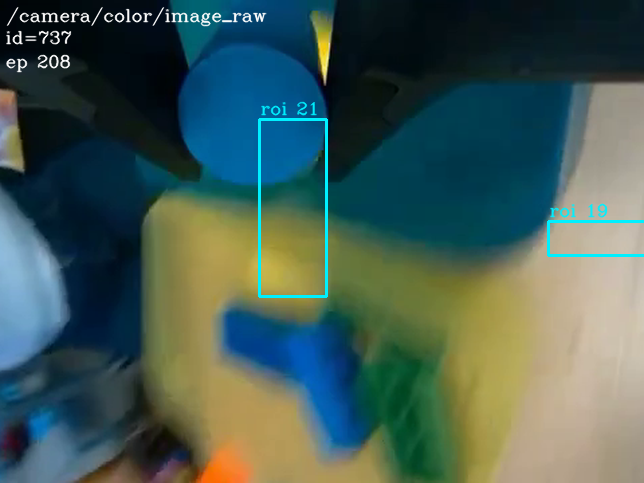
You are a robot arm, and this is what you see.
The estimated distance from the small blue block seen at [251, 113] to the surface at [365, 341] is 17 cm.
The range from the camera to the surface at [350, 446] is 21 cm.
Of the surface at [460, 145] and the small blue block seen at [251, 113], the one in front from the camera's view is the small blue block seen at [251, 113].
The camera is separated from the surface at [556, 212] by 16 cm.
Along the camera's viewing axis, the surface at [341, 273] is 23 cm out.
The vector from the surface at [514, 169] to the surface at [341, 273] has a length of 10 cm.
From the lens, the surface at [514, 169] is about 17 cm away.
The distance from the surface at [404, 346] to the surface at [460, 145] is 9 cm.
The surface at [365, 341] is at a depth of 23 cm.
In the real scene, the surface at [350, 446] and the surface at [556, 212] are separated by 14 cm, point to point.
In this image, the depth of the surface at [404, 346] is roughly 21 cm.
